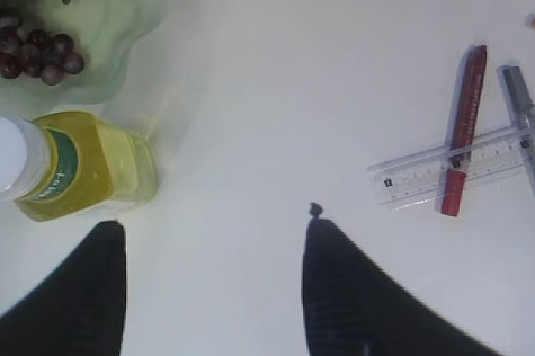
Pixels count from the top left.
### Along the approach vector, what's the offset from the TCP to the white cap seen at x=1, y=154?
Looks like 13.2 cm.

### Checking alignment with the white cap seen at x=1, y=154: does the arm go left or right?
Left!

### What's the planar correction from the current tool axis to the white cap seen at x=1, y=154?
Move the gripper 9.7 cm to the left and 3.7 cm down.

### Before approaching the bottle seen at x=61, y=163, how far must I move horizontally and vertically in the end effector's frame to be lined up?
The sideways and vertical offset from the gripper's axis to the bottle seen at x=61, y=163 is 7.8 cm to the left and 5.5 cm down.

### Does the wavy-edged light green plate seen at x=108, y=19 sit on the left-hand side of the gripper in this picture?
yes

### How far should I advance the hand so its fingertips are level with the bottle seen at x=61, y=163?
Approximately 16.0 cm.

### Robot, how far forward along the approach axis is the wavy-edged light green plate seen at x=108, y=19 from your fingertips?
Approximately 37.3 cm.

